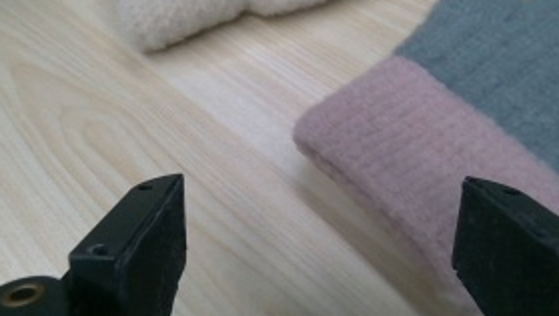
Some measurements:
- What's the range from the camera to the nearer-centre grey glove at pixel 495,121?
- 14 cm
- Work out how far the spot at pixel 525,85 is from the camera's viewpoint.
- 15 cm
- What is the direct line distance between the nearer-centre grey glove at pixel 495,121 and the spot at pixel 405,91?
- 3 cm
